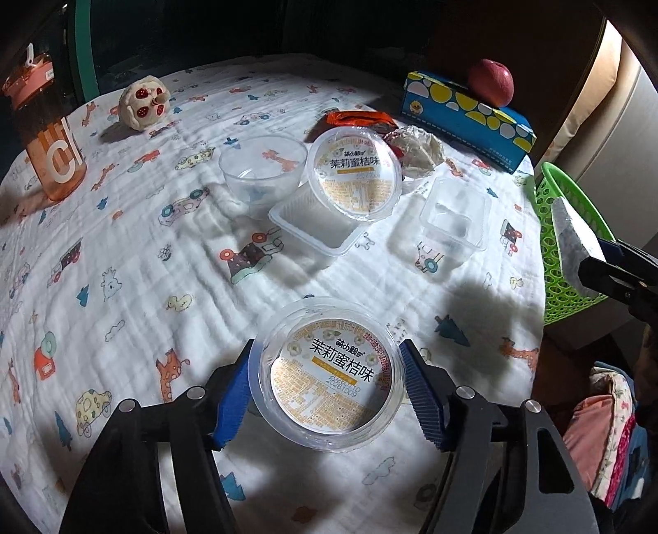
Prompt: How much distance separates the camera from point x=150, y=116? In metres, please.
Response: 0.241 m.

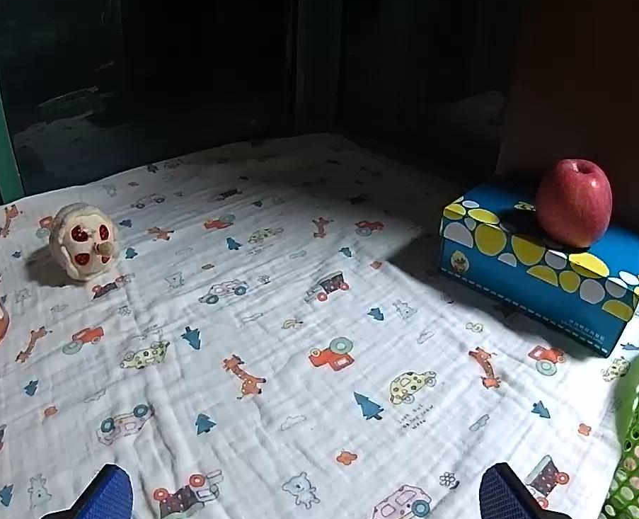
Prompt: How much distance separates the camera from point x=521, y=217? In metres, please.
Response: 0.437 m.

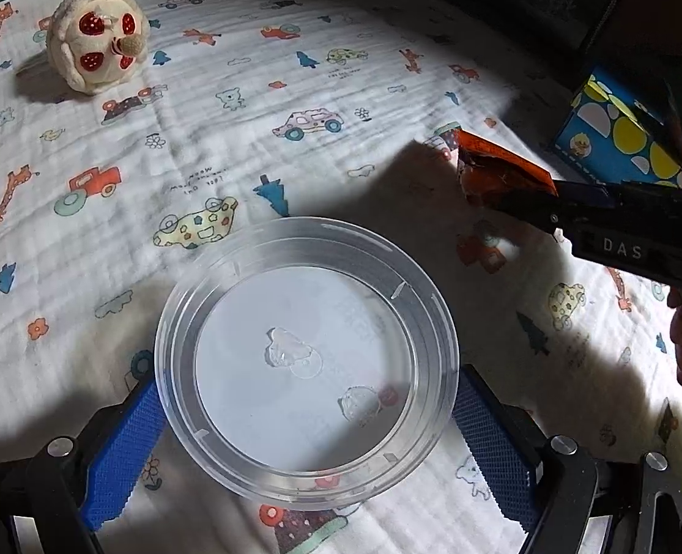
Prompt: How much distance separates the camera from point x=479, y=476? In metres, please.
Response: 0.158 m.

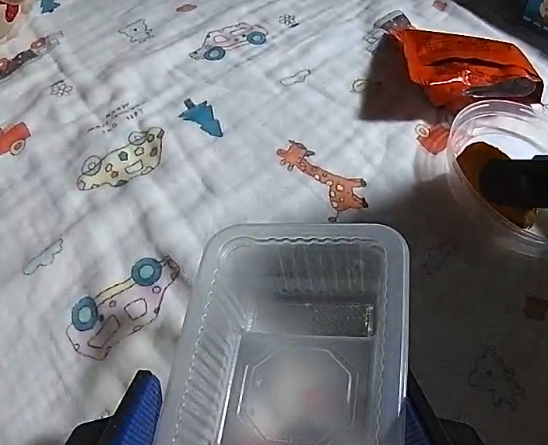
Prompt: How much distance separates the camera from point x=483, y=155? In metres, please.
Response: 0.203 m.

